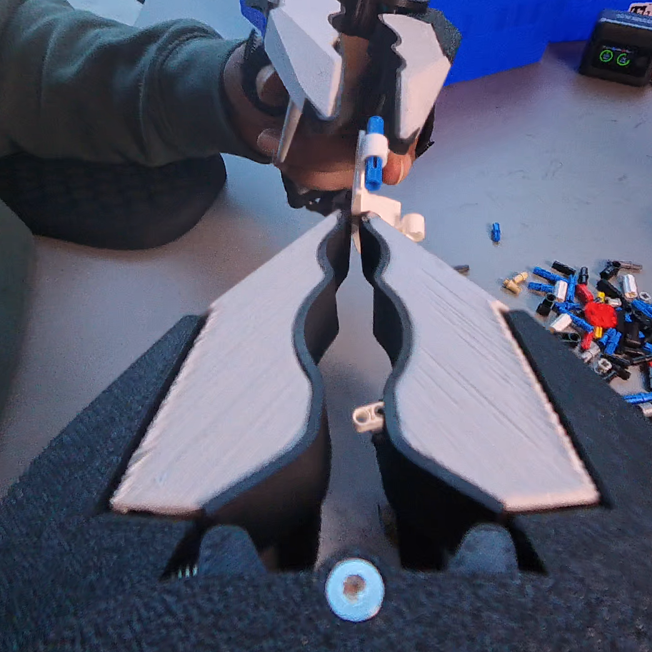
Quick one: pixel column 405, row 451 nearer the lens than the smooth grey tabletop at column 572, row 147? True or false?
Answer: True
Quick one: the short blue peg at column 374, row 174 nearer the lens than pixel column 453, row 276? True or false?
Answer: False
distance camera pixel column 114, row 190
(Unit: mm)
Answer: Somewhere near 359mm.
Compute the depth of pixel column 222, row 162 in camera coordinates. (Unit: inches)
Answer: Approximately 15.6in.
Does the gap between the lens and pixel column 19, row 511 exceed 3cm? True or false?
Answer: True
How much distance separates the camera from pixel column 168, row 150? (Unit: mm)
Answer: Maybe 351mm.
